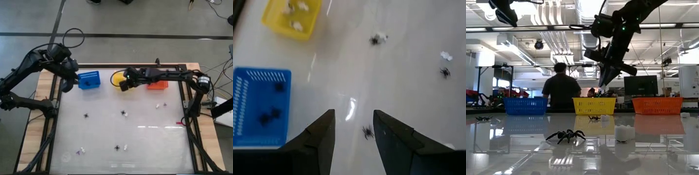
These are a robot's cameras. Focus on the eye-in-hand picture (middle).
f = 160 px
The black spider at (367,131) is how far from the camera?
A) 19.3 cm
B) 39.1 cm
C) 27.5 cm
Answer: B) 39.1 cm
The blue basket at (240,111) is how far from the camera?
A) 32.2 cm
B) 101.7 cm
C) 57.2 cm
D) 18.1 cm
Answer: A) 32.2 cm
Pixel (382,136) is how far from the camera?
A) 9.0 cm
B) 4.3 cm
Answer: A) 9.0 cm
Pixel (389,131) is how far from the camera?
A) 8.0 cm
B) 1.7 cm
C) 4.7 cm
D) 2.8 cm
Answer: A) 8.0 cm
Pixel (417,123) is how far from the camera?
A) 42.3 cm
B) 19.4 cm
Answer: A) 42.3 cm
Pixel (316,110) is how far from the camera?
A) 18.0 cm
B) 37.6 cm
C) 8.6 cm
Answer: B) 37.6 cm
